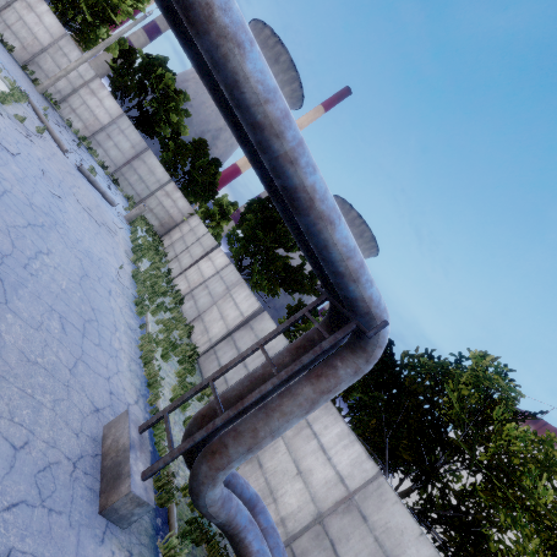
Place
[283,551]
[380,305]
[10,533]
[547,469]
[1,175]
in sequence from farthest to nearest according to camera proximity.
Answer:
[547,469] > [1,175] > [283,551] > [380,305] > [10,533]

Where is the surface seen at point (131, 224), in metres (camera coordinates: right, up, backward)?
(-9.01, 3.29, -22.94)

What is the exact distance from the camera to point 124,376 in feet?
30.5

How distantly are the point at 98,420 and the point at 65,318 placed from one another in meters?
2.54

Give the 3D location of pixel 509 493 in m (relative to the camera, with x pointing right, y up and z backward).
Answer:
(5.92, -5.58, -10.99)

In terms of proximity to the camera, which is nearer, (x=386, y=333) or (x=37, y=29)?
(x=386, y=333)

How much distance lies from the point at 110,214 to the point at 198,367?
970cm

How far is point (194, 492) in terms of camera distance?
6.55 m

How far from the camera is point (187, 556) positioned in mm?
7123

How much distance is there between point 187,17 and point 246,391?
580 cm

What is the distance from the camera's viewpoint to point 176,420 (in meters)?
10.7

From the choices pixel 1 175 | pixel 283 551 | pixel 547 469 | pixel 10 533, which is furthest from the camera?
pixel 547 469

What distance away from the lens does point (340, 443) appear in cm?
1113

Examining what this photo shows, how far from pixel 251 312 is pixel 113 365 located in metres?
8.60

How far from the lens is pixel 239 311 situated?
705 inches

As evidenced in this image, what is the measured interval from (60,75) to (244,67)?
25861mm

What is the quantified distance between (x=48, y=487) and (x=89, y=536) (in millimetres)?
895

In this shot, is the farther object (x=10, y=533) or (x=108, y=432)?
(x=108, y=432)

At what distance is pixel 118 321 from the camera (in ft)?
36.8

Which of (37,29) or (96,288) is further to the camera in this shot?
(37,29)

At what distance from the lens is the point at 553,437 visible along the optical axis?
37.8 feet

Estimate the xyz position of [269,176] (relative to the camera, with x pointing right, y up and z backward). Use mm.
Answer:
(-155, 1493, -5699)

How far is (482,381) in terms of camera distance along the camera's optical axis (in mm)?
11043
